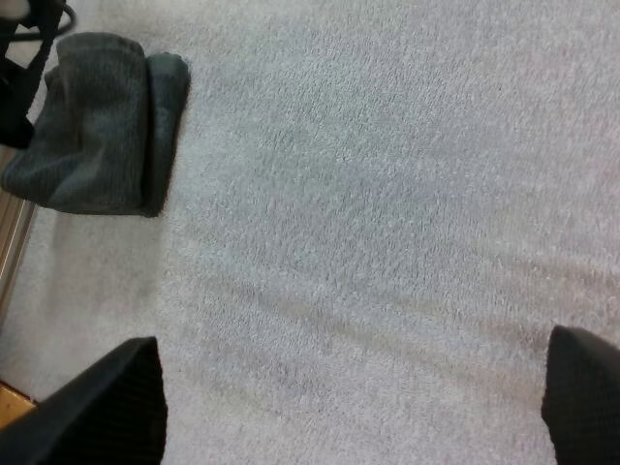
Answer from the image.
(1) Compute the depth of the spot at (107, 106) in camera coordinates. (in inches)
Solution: 20.3 in
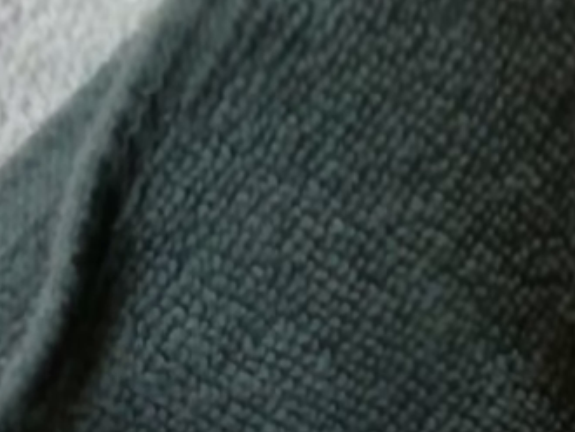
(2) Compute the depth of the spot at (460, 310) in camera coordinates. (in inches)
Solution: 4.7 in
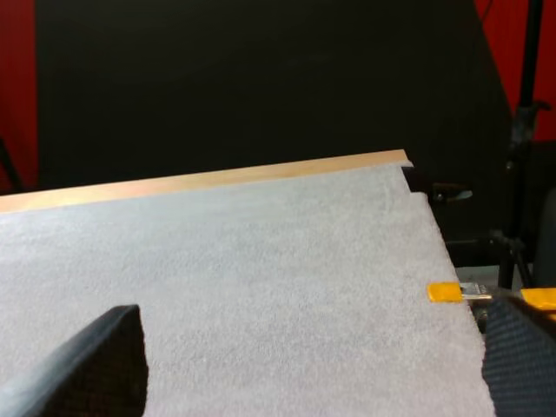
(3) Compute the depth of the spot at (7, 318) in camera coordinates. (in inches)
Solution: 25.2 in
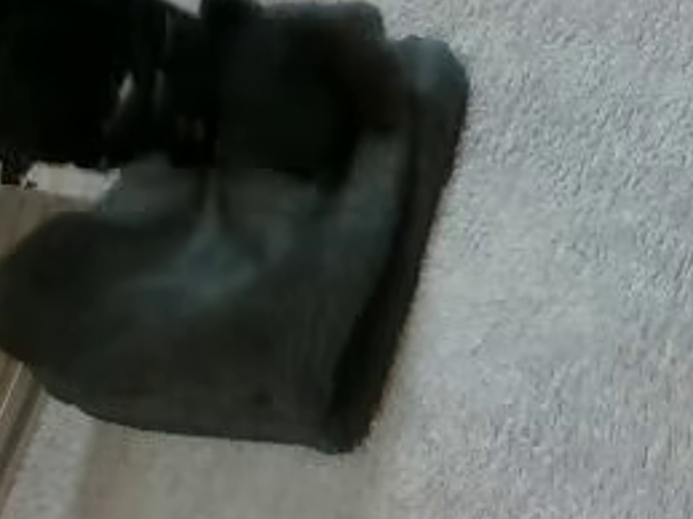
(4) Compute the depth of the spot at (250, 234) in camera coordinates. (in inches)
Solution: 21.9 in
